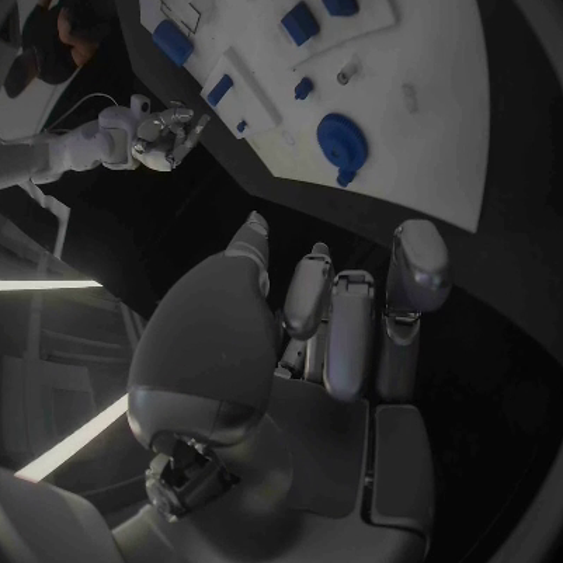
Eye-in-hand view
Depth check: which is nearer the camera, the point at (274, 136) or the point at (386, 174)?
Between the point at (386, 174) and the point at (274, 136), the nearer to the camera turns out to be the point at (386, 174).
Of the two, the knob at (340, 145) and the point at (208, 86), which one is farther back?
Looking at the knob at (340, 145) and the point at (208, 86), the one further back is the point at (208, 86).
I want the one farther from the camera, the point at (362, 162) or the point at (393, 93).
Of the two, the point at (362, 162) and the point at (393, 93), the farther is the point at (362, 162).
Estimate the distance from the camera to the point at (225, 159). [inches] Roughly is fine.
The point at (225, 159) appears at a camera distance of 23 inches.
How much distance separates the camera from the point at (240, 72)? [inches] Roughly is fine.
The image puts the point at (240, 72) at a depth of 7 inches.
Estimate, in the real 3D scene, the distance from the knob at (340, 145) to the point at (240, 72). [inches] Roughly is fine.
The straight-line distance between the knob at (340, 145) and the point at (240, 72) is 6 inches.
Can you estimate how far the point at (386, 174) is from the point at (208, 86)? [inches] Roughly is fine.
The actual distance between the point at (208, 86) and the point at (386, 174) is close to 11 inches.
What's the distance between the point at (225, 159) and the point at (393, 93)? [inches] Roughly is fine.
The Euclidean distance from the point at (225, 159) to the point at (393, 93) measures 24 inches.
